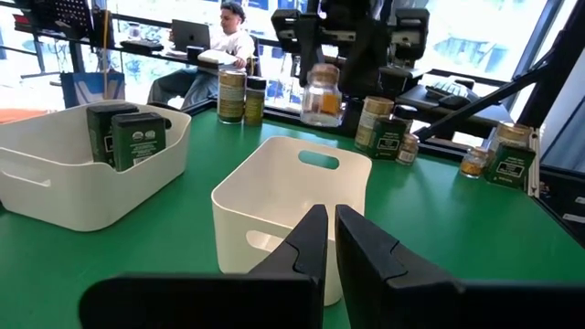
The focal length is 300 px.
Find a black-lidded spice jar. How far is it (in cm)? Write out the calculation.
Position in the image: (254, 81)
Edges: (253, 124), (257, 76)
Size in pixels = sqrt((257 - 253)^2 + (124 - 76)^2) = 48 px
Real size ≈ 10.6 cm
Depth = focal length * real size / size in pixels = 300 * 10.6 / 48 = 66.2 cm
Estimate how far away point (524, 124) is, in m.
0.617
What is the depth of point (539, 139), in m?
0.601
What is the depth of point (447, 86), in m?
1.194
